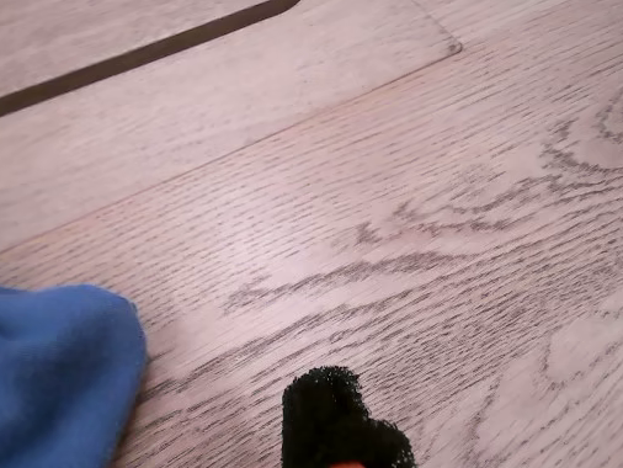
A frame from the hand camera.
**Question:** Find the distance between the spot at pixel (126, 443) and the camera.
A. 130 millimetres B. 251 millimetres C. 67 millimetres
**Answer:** A

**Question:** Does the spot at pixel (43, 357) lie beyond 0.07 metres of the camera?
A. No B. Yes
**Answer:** B

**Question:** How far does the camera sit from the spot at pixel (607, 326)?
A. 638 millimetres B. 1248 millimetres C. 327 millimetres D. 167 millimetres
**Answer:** D

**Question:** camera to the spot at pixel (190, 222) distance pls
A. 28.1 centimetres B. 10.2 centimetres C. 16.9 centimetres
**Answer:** C

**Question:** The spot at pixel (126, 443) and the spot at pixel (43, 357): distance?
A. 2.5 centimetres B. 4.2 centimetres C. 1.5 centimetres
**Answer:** B

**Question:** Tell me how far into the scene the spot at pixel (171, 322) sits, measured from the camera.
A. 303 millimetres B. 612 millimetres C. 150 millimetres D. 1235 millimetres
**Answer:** C

